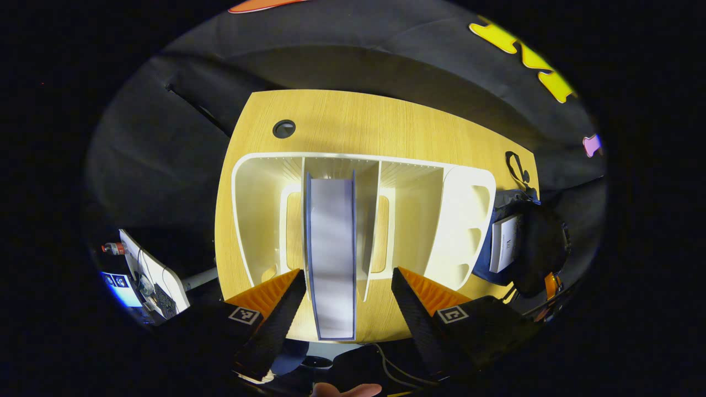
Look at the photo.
Report the depth value at the white bookshelf located at column 251, row 220.
1: 31.7 centimeters
2: 47.4 centimeters
3: 14.2 centimeters
4: 21.2 centimeters
4: 21.2 centimeters
Report the depth value at the spot at pixel column 423, row 213.
1: 7.1 centimeters
2: 24.5 centimeters
3: 45.5 centimeters
4: 13.2 centimeters
2: 24.5 centimeters
Report the depth value at the light wooden table located at column 353, row 118.
1: 39.0 centimeters
2: 18.3 centimeters
1: 39.0 centimeters
Report the depth value at the spot at pixel column 265, row 174.
1: 23.4 centimeters
2: 49.4 centimeters
3: 11.1 centimeters
1: 23.4 centimeters
